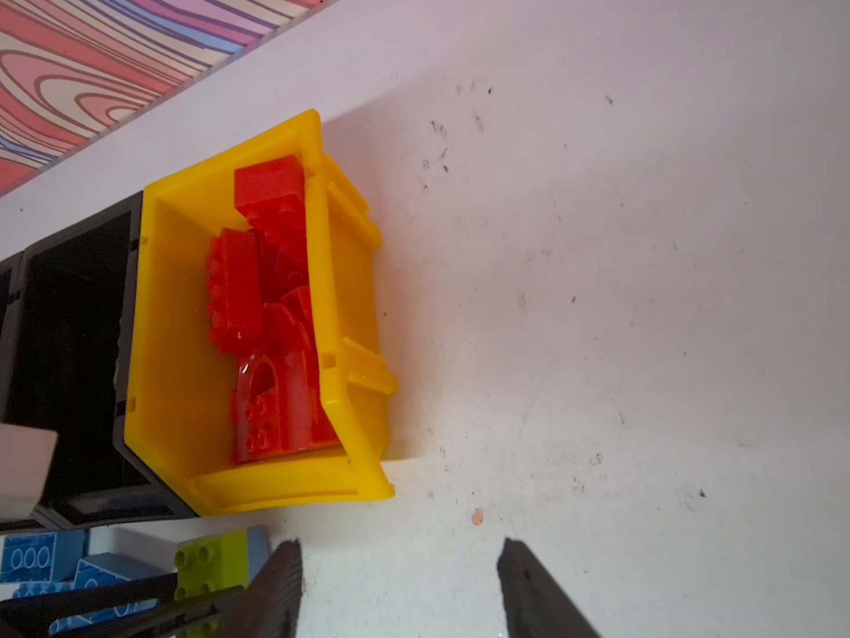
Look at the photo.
1. Where would you grab the blue brick at (40, 556), its right or left side, to pull it out toward the nearest side edge of the image?
left
2. If the photo were flipped vertically, which side would the yellow container at (179, 432) be on, left or right?
left
3. Is this statement false or true: the blue brick at (40, 556) is not to the right of the green lego at (222, 561)?
true
